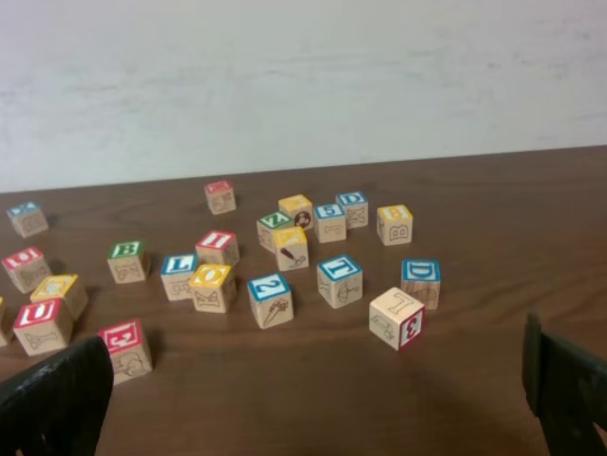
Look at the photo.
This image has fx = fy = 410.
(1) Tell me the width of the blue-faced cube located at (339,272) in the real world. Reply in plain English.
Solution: In reality, the blue-faced cube located at (339,272) is 0.041m wide.
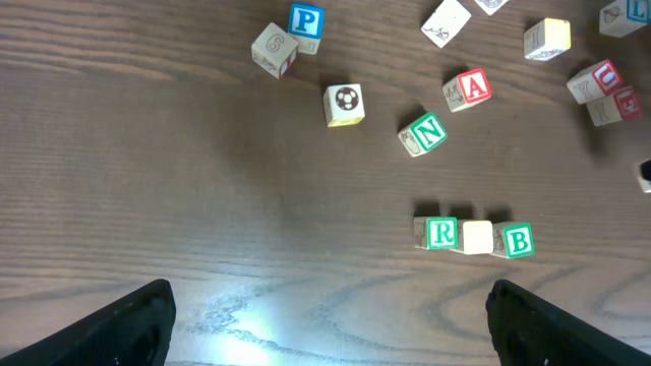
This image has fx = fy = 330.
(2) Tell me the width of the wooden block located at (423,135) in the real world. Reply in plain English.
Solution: In reality, the wooden block located at (423,135) is 0.039m wide.
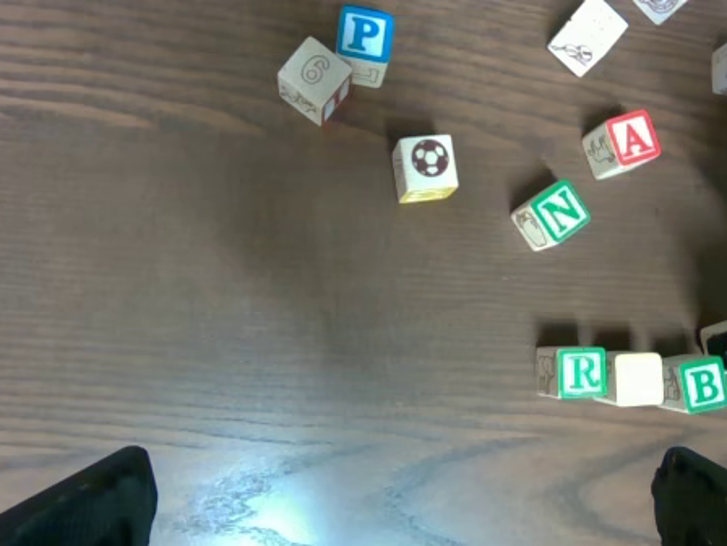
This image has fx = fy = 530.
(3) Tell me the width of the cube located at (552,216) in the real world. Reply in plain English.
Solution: In reality, the cube located at (552,216) is 0.039m wide.
